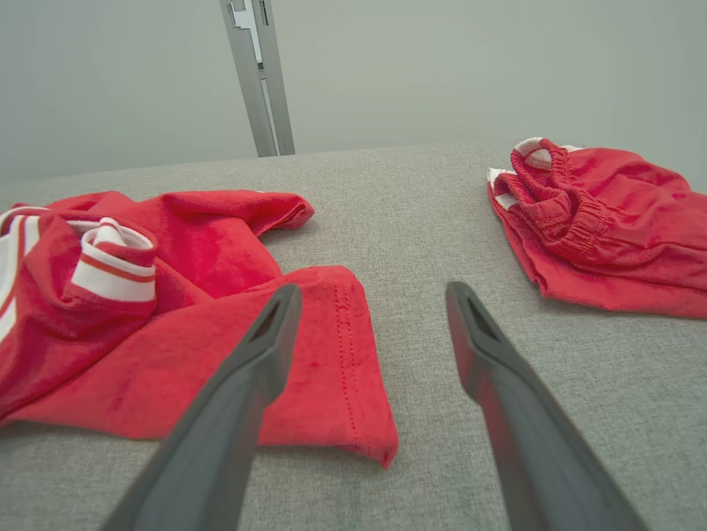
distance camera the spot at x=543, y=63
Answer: 25.5 inches
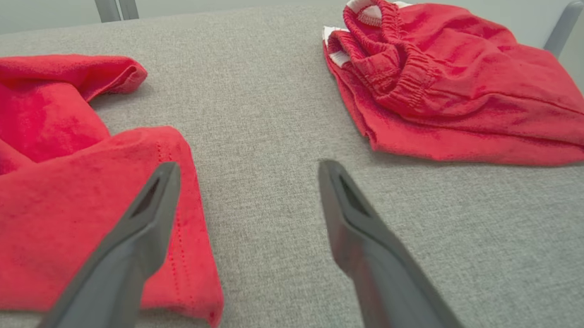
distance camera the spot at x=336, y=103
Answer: 10.4 inches
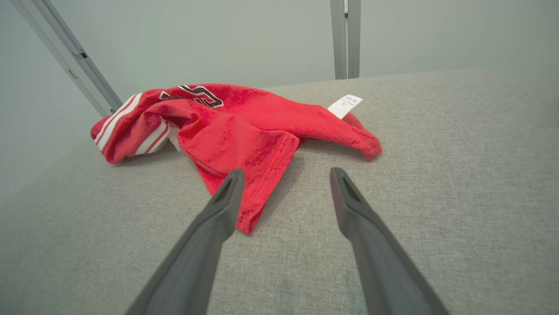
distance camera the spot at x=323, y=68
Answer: 27.1 inches
